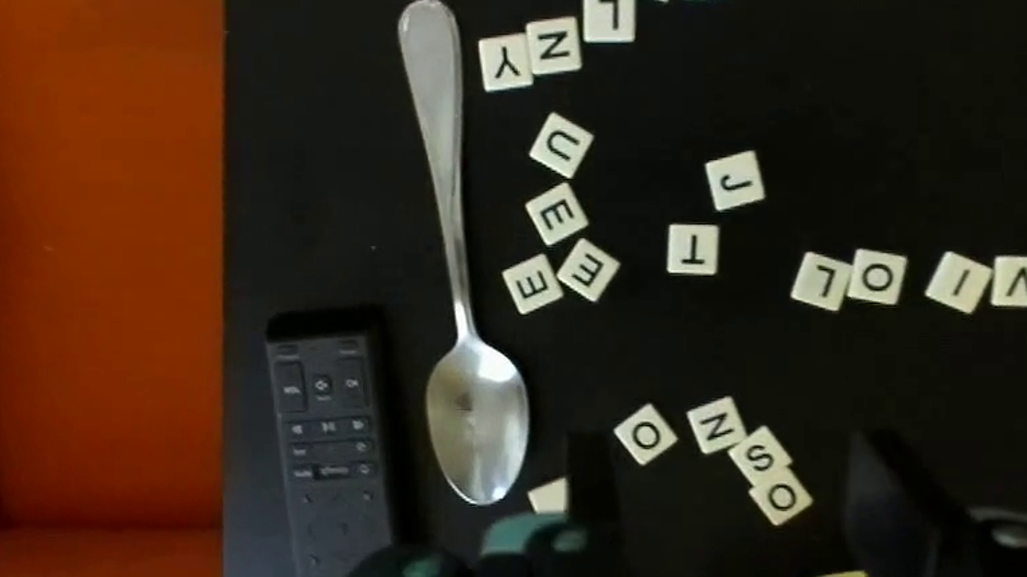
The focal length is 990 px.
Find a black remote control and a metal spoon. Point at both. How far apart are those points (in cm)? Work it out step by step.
Black remote control: at (330, 460), depth ~ 40.0 cm
Metal spoon: at (476, 418), depth ~ 39.8 cm
Difference in the image plane ~ 6.2 cm
Depth difference = 40.0 - 39.8 = 0.2 cm
Straight-line distance = sqrt(difference in the image plane**2 + depth difference**2) = sqrt(6.2**2 + 0.2**2) = 6.2 cm
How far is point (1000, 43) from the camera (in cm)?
36.1
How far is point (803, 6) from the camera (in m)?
0.364
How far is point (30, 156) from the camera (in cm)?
83.3
